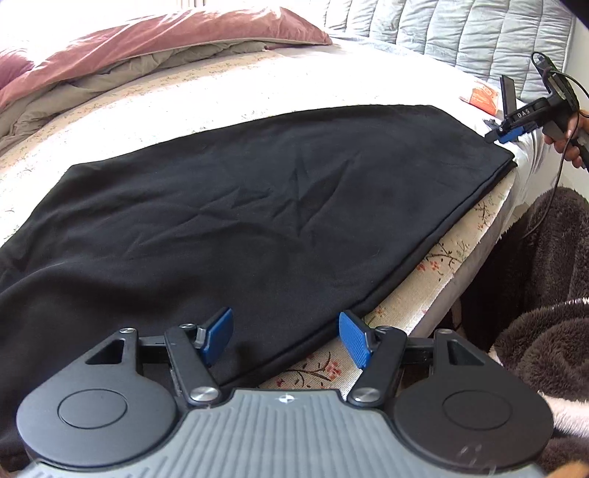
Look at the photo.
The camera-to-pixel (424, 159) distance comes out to 30.7 centimetres.
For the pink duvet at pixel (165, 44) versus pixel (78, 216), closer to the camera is pixel (78, 216).
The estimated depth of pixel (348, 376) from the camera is 14.9 centimetres.
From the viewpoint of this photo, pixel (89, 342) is 14.1 centimetres away.
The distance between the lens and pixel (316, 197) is 24.3 centimetres.
